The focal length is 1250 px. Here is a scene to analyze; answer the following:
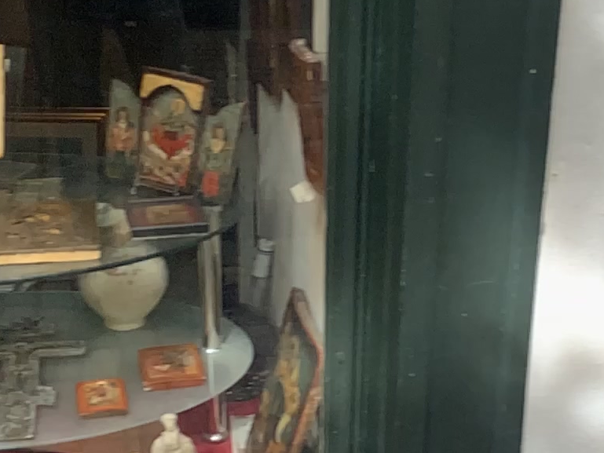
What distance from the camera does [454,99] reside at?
1.33 meters

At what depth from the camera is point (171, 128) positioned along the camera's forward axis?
1.83 metres

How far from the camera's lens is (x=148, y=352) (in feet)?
6.28

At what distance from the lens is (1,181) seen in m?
1.75

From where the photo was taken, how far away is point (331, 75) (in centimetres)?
155

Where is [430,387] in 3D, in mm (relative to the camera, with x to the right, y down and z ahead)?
(152, 191, 1473)

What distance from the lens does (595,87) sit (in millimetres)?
1342

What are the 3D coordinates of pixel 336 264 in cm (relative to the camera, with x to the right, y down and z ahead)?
(5, 5, 164)

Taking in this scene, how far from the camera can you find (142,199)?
1776 millimetres

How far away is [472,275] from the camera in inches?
55.2

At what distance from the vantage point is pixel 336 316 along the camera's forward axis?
1656 mm
